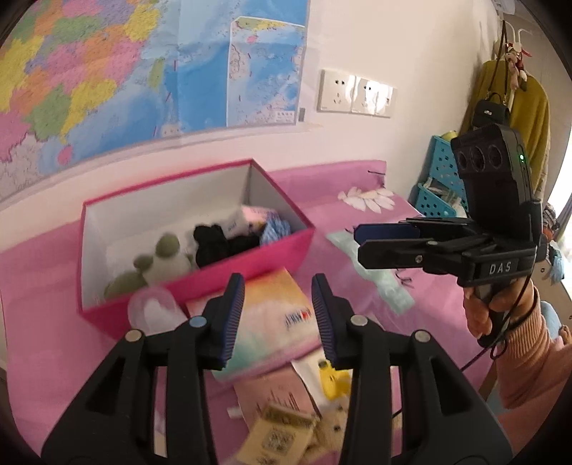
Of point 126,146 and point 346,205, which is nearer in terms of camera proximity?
point 126,146

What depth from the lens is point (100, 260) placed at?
243 mm

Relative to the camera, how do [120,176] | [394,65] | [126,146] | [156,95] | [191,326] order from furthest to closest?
[394,65], [120,176], [126,146], [156,95], [191,326]

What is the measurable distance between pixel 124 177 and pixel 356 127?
48.7 centimetres

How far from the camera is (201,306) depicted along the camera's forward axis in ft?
0.681

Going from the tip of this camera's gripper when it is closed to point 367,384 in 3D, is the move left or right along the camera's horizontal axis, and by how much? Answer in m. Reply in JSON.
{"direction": "right", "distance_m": 0.024}

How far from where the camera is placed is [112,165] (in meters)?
0.263

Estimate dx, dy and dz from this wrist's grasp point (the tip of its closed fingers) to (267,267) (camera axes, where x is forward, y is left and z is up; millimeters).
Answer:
(120, 11, -14)

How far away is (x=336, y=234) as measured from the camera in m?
0.387

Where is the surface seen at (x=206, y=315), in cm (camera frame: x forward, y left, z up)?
(8.1, 2.9, -3.7)

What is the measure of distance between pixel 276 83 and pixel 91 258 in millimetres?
383

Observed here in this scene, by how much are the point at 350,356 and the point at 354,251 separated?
0.304 m

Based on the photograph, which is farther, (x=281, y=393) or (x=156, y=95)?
(x=156, y=95)

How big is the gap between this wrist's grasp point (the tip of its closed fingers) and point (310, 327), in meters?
0.107

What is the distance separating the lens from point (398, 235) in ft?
0.568

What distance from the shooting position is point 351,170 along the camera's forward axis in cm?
50.7

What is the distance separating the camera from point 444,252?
0.102 m

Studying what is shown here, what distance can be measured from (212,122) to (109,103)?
0.562 ft

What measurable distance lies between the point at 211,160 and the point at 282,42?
0.237 meters

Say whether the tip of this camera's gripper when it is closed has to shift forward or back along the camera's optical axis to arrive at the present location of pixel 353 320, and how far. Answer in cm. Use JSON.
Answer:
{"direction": "back", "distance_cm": 5.7}

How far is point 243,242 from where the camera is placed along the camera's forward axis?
0.933 feet

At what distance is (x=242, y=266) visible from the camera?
223 mm

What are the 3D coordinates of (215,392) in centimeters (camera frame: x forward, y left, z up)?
(17.8, 6.6, -17.8)

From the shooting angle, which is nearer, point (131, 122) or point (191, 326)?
point (191, 326)

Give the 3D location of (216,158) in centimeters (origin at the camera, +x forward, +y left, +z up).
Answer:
(35.7, 10.5, 11.4)

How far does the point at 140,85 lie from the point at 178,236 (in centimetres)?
24.3

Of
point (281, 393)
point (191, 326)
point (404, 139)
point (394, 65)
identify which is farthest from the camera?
point (404, 139)
